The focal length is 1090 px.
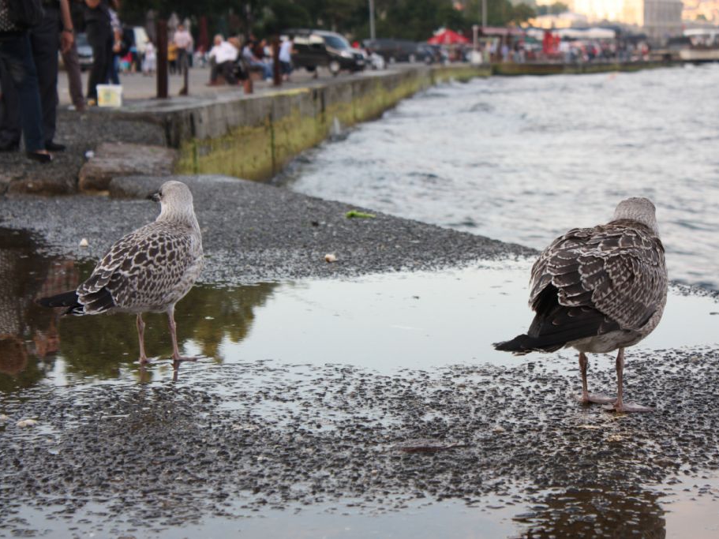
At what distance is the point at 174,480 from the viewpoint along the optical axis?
3880 mm

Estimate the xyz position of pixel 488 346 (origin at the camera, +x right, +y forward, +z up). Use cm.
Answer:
(67, 567, -40)

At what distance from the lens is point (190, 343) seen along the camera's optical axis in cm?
571

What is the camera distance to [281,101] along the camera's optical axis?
2046cm

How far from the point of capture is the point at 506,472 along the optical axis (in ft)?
13.0

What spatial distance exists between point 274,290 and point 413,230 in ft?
7.37

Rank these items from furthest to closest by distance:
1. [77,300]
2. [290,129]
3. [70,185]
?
[290,129], [70,185], [77,300]

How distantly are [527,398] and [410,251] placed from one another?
338cm

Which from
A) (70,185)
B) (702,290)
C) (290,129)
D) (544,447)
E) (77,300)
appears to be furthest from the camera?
(290,129)

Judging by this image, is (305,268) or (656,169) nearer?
(305,268)

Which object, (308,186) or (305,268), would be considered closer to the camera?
(305,268)

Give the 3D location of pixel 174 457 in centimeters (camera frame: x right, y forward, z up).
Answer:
(-69, 408, -70)

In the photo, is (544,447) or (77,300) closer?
(544,447)

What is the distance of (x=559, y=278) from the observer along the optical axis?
4460 millimetres

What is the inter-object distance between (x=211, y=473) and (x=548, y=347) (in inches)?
53.8

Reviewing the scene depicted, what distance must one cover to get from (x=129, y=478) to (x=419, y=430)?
3.86 ft

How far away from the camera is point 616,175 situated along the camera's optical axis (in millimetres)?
20396

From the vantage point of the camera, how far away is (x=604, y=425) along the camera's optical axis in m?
4.44

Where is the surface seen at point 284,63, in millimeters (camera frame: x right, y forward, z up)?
(-2505, 36450, 6885)

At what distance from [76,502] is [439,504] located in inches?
48.3

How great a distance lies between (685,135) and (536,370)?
2561cm

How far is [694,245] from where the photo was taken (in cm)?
1275

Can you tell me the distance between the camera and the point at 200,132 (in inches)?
556
